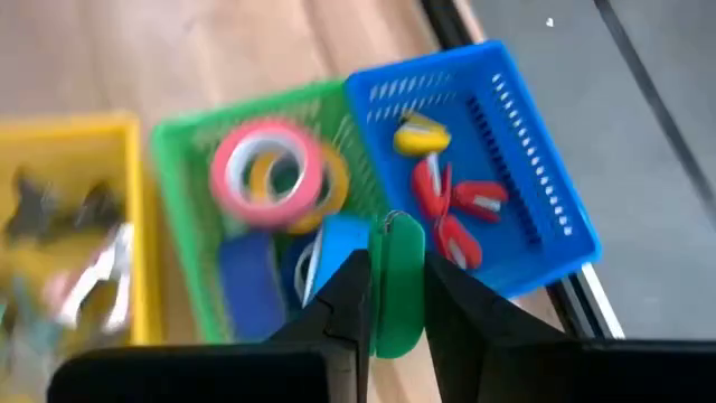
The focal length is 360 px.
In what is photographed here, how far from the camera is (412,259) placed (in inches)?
3.88

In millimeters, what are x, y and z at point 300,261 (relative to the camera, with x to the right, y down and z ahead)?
(-38, 35, 216)

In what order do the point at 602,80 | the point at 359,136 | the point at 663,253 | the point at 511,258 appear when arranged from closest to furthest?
the point at 359,136
the point at 511,258
the point at 663,253
the point at 602,80

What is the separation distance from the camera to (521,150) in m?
0.243

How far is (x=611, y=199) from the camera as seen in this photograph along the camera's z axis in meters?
1.237

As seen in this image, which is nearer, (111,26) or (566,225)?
(566,225)

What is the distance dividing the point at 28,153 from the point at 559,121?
4.694 feet

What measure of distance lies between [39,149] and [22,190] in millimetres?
23

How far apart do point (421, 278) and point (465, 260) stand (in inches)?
6.19

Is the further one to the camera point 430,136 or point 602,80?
point 602,80

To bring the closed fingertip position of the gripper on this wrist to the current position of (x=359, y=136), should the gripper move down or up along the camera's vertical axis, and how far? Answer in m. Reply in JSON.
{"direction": "up", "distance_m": 0.057}

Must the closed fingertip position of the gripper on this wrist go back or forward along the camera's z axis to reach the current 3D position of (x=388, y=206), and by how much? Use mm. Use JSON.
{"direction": "forward", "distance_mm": 90}

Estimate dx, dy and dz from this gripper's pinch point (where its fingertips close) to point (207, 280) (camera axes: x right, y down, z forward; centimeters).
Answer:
(-9.0, 2.1, 7.5)

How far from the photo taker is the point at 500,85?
243mm

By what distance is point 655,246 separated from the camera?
1213 mm

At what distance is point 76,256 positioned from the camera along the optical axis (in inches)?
8.66

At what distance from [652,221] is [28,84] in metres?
1.579

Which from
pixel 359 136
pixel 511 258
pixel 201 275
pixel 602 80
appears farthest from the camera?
pixel 602 80

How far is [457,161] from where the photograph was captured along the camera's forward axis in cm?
26.9

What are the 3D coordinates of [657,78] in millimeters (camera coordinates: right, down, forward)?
(1132, -477, 1388)

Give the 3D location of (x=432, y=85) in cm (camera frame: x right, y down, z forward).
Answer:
(4.7, -8.0, 24.9)

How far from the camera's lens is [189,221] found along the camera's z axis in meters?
0.193

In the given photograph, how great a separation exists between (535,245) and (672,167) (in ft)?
4.798

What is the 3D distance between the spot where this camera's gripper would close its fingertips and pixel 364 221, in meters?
0.078

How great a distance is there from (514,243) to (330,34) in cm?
21.1

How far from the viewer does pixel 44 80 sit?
24.5cm

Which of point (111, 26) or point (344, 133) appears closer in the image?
point (344, 133)
